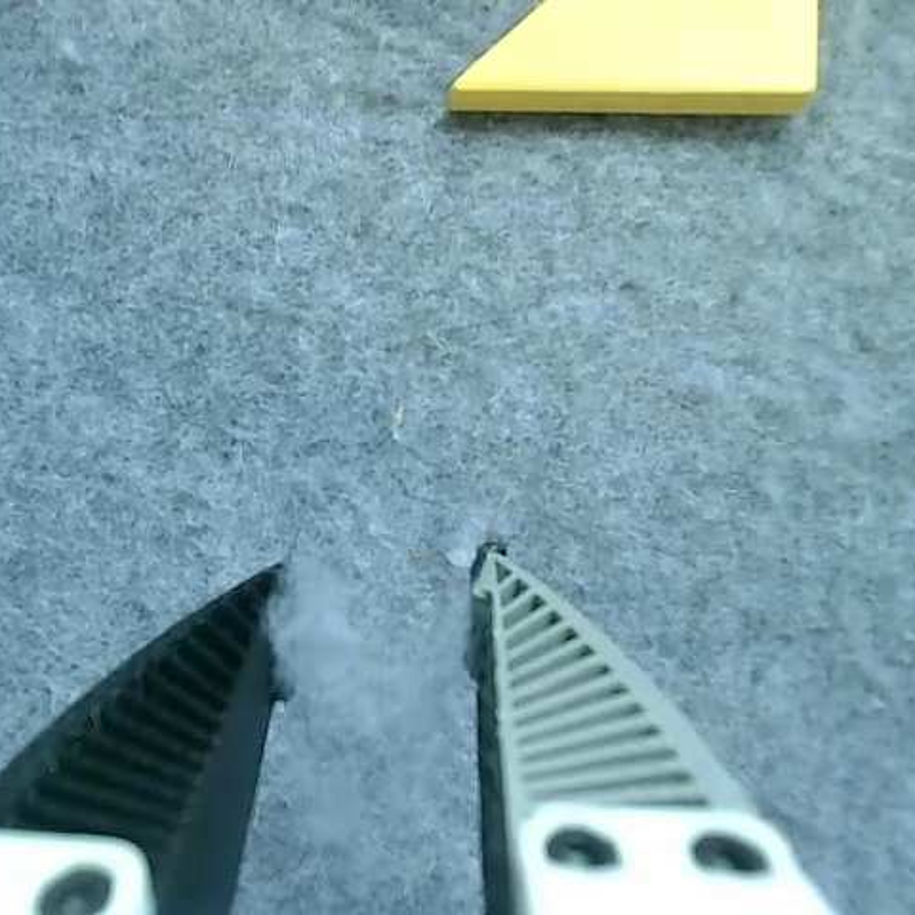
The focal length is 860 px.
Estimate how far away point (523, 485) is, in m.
0.166
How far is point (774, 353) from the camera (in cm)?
16.4
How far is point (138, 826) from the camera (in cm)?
8.4
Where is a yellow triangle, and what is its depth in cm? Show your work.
Location: (650, 58)
Endpoints: (477, 58), (818, 58)
Apparent span = 818 - 477 = 341 px
True span ≈ 6.3 cm
Distance = focal length × true span / apparent span = 860 × 6.3 / 341 = 15.9 cm
